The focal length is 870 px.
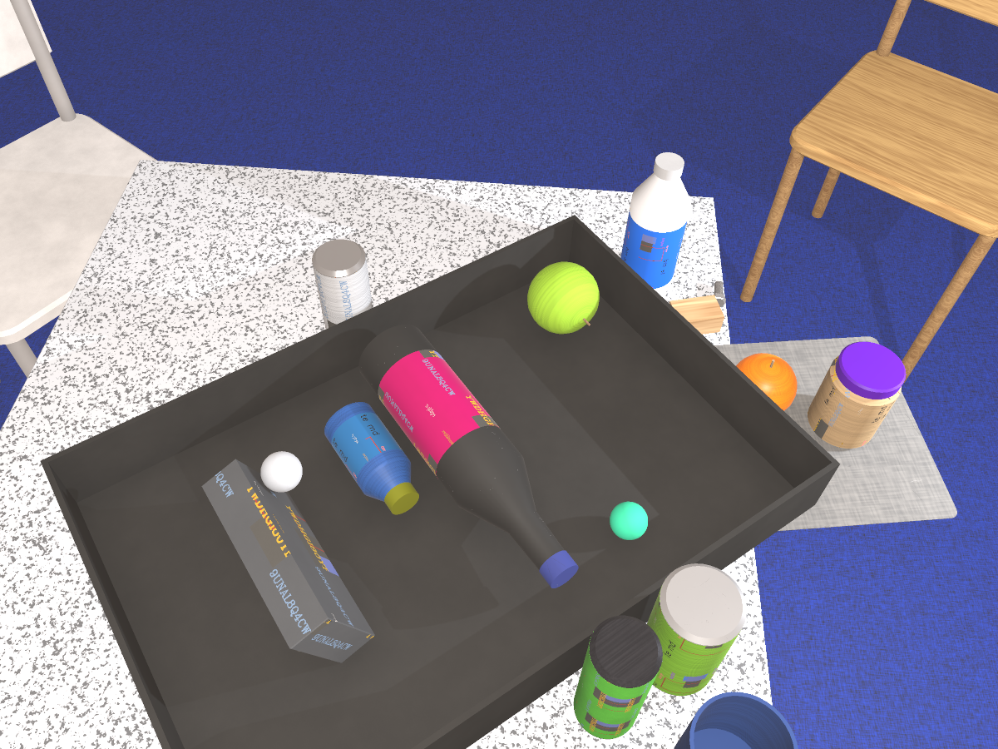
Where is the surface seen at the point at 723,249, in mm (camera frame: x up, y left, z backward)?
(311, -558, -2169)

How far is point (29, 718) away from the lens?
71.7 cm

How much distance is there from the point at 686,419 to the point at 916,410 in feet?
3.91

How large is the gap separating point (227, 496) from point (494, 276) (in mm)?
389

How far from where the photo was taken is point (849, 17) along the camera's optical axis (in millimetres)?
2852

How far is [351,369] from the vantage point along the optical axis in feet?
3.09

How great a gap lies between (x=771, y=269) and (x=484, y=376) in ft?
4.57

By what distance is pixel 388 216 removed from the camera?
109.9 centimetres

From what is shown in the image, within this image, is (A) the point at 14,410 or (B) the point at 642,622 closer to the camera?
(B) the point at 642,622

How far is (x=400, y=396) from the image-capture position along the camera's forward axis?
2.770ft

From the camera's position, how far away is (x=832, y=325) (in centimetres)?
202.0

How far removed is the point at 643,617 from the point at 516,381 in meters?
0.29

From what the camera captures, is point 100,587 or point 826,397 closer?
point 100,587

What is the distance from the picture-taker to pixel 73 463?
0.80 meters

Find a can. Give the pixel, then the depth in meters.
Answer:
[616, 676], 0.615 meters

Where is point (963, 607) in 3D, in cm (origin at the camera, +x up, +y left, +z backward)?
(-42.6, -85.1, -160.2)

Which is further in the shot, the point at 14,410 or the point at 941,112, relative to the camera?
the point at 941,112

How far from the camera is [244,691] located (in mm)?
731

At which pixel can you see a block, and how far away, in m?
(701, 313), 0.976 m
